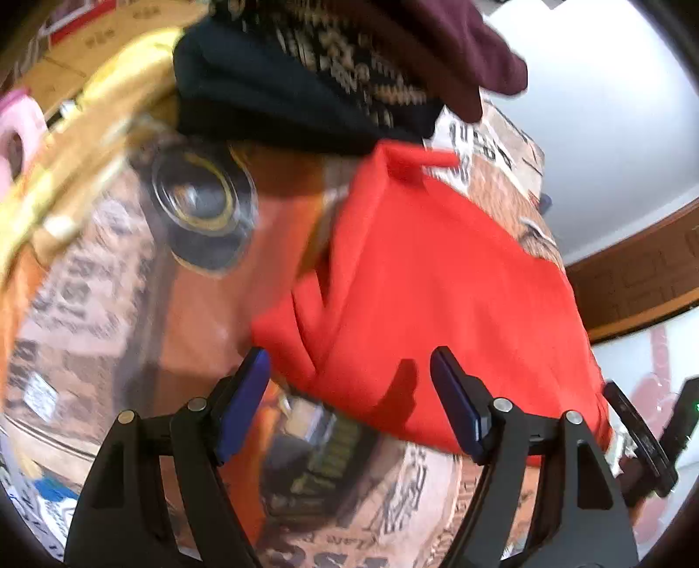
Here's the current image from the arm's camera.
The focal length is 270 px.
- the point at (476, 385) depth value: 8 centimetres
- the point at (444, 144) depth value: 30 centimetres
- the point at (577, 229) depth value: 149 centimetres
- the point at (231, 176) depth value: 20 centimetres
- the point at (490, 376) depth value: 15 centimetres
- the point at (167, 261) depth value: 15 centimetres
